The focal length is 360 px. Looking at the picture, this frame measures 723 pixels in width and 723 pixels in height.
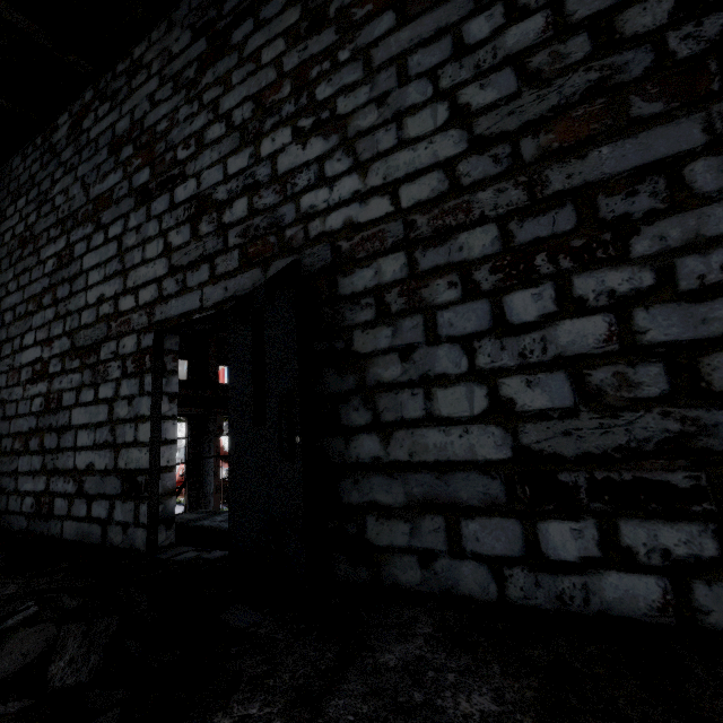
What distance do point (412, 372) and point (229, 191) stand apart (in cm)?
263

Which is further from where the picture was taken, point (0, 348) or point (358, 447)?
point (0, 348)

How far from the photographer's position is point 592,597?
179cm

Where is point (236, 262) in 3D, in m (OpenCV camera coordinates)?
(-1.16, -0.91, 3.35)

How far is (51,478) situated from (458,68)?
236 inches

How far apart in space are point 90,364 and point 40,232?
9.49 ft

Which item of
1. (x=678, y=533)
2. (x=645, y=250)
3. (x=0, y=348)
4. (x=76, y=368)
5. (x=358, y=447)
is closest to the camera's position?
(x=678, y=533)

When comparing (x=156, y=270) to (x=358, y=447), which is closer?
(x=358, y=447)

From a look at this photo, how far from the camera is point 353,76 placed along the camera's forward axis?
2.97 meters

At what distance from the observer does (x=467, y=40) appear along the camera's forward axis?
2.52 m

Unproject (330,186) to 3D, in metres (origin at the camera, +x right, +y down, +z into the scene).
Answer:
(-0.25, -1.41, 2.93)

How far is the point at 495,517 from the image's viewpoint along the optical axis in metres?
2.04

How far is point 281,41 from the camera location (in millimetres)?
3443

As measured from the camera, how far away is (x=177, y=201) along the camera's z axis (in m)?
3.92

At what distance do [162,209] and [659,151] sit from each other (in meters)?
4.40

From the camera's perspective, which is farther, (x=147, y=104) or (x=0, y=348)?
(x=0, y=348)

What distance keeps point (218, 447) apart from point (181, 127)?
1453 centimetres

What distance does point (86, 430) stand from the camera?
4.20 meters

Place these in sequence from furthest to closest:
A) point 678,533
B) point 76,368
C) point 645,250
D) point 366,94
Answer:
point 76,368
point 366,94
point 645,250
point 678,533

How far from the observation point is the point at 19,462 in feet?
16.0

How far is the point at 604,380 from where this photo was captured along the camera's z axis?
74.2 inches

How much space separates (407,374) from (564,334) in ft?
3.09

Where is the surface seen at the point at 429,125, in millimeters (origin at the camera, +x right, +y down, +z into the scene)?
(486, -1673, 2568)
